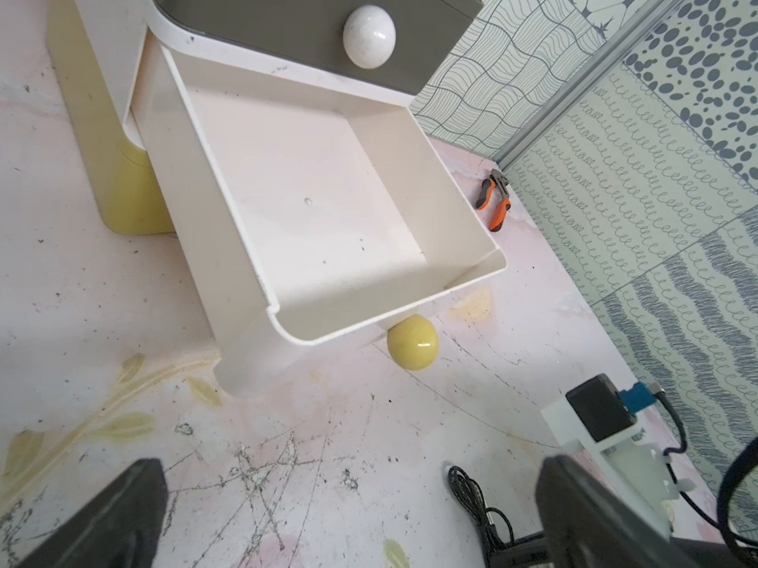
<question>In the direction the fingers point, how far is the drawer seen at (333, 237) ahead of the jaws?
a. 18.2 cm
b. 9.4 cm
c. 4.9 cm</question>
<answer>a</answer>
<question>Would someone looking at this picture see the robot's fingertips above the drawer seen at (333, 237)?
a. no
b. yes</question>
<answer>a</answer>
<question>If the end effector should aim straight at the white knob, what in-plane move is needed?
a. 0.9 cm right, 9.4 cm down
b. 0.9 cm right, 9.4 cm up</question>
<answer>b</answer>
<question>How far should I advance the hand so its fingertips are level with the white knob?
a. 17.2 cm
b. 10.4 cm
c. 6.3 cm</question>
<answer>a</answer>
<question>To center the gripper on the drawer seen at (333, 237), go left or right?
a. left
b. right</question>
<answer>a</answer>
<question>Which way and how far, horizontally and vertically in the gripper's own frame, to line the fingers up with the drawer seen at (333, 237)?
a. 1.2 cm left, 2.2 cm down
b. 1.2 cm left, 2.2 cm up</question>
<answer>a</answer>
